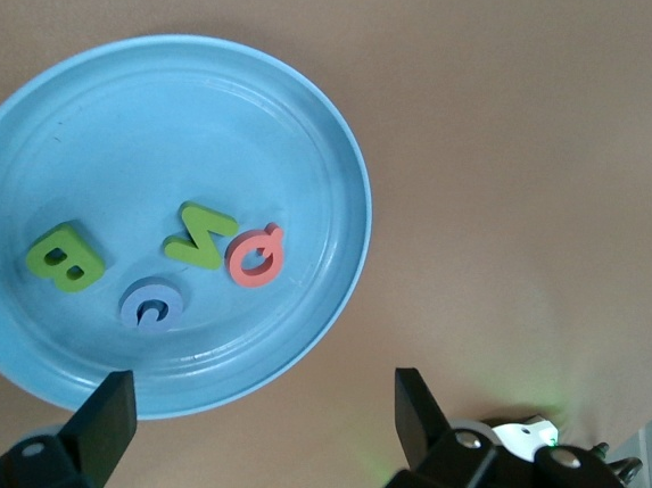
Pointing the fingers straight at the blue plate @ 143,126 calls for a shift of 5.8 centimetres left and 9.6 centimetres up.
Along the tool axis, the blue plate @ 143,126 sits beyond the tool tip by 5.0 centimetres.
